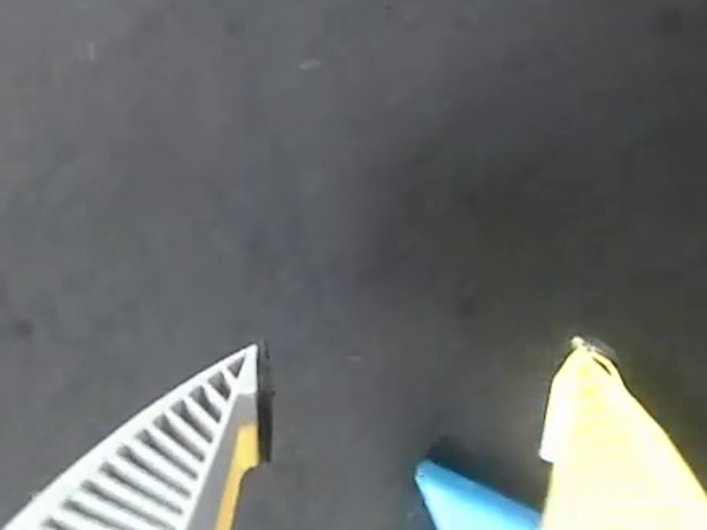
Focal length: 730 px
Depth of pixel (544, 314) from the viewer? Tell me briefly.
=> That's 13.7 cm.
I'm trying to tell which is farther from the camera, pixel (46, 25) or pixel (580, 168). Tell me briefly.
=> Probably pixel (46, 25).
please estimate depth for pixel (209, 100)
Tell me briefly.
=> 15.0 cm from the camera.
What's the z-distance of pixel (393, 327) from the camera? Tell me briefly.
=> I'd say 14.4 cm.
Checking: how far is pixel (15, 451) from my camera right now? Tell me briefly.
=> Roughly 17.0 cm.
